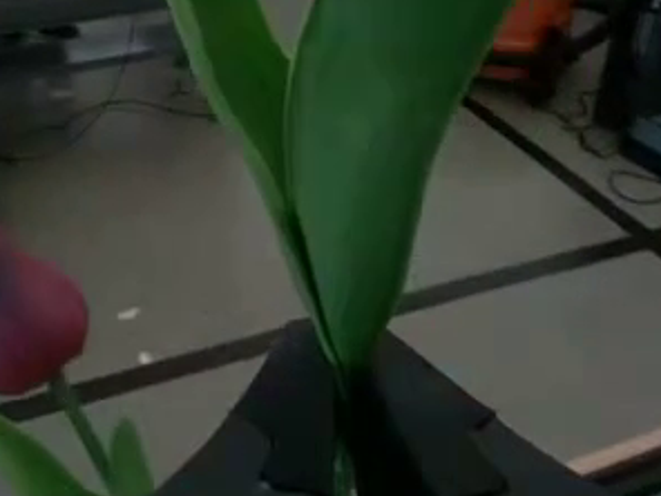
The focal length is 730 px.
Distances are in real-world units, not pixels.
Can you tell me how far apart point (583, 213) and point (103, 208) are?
4.954 feet

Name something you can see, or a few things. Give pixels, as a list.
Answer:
- dark red tulip (7, 302)

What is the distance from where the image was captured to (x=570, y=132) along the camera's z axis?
106.61 inches

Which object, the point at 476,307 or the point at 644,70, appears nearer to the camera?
the point at 476,307

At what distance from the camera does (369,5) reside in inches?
3.26

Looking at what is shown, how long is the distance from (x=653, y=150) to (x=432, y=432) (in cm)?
266.0

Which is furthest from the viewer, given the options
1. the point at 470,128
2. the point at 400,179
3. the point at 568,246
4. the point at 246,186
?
the point at 470,128

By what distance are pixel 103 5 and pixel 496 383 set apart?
5.801 ft

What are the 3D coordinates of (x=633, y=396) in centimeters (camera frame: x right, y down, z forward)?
(68.3, 33.7, 168.6)

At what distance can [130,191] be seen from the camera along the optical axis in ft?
7.771

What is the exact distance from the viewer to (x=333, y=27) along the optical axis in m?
0.085

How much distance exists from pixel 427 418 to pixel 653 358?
1881 millimetres

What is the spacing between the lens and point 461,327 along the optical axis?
6.118 feet

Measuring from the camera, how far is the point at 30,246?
6.971 ft

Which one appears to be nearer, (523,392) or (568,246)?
(523,392)

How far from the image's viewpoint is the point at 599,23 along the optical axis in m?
2.759

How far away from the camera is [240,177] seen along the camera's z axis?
2.440 m

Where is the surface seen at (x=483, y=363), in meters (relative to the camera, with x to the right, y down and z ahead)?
(0.363, 0.275, 1.764)
